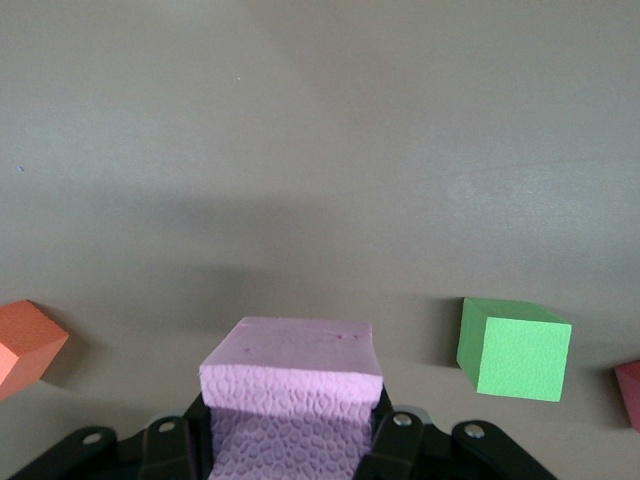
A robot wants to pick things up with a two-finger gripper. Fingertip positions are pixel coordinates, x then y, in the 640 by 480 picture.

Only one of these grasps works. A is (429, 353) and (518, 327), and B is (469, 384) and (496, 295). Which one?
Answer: B

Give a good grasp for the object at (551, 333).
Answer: [[454, 355], [558, 311]]

